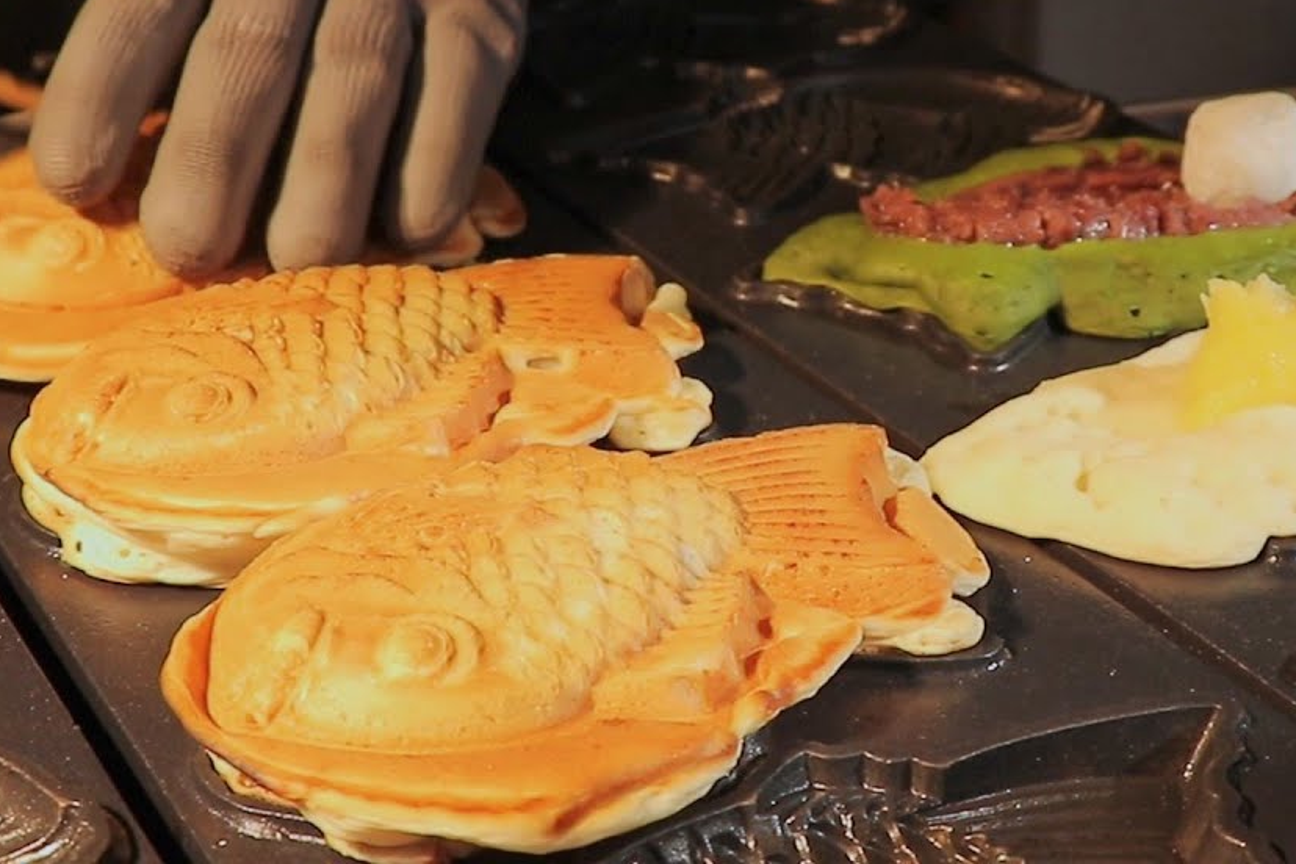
**Find the true width of the fish-shaped pancake at (558,637). (Unit: inches)**
3 inches.

**What distance is the gray work glove at (315,24) from the camera at (inches)?**
30 inches.

**how long the fish-shaped pancake at (558,637) is (inches)?**
6 inches.

